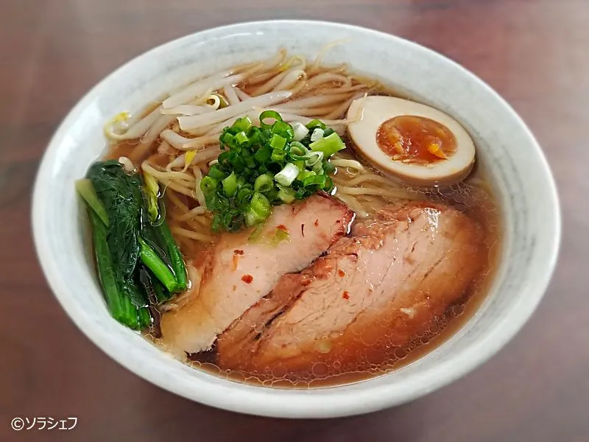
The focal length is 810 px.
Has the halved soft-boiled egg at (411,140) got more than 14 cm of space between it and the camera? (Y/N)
Y
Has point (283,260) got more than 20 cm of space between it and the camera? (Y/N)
Y
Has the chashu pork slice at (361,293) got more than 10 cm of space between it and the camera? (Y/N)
Y
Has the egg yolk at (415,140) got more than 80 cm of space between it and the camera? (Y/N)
N
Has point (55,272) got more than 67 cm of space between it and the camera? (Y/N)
N
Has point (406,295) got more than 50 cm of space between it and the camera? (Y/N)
N
